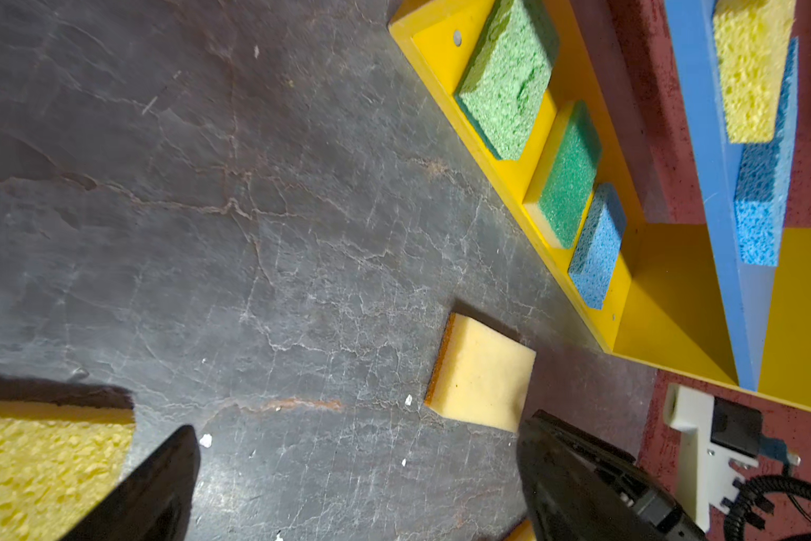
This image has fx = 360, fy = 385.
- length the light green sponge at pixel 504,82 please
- 11.4 cm
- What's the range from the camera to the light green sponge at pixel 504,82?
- 25.6 cm
